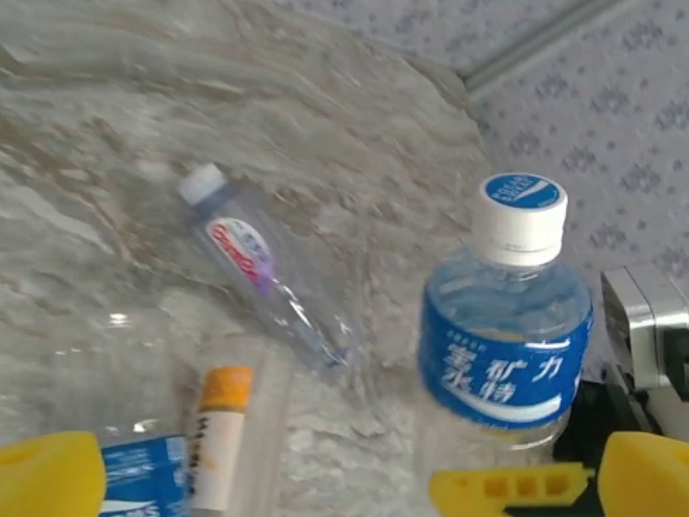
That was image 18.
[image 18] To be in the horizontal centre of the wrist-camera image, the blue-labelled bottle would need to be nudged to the left.
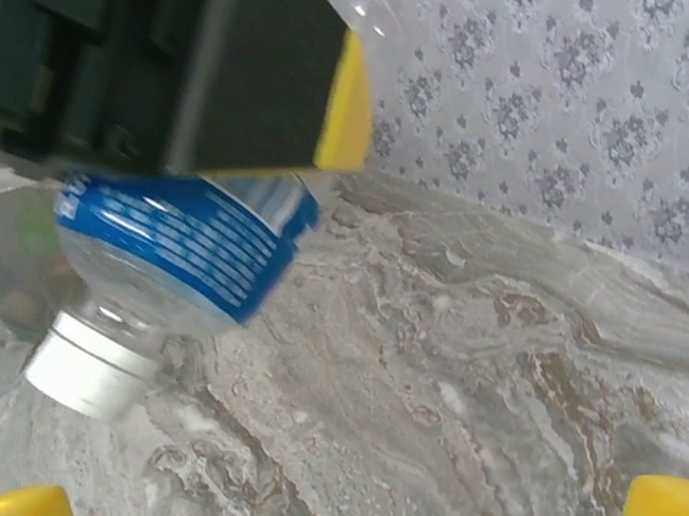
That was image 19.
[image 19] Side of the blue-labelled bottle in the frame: left.
